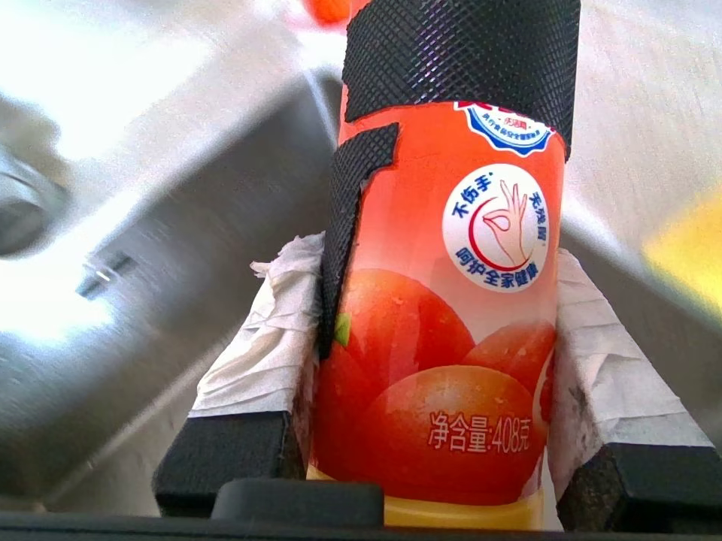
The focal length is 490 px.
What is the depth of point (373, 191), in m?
0.10
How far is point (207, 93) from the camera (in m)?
0.43
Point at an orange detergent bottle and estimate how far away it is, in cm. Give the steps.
Location: (431, 418)
Opposite edges: (338, 306), (554, 322)
Span in the image = √((554 - 338)² + (322 - 306)²) = 217 px
True span ≈ 4.3 cm
Distance from the camera = focal length · true span / span in the image = 490 · 4.3 / 217 = 9.7 cm
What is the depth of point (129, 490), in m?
0.48
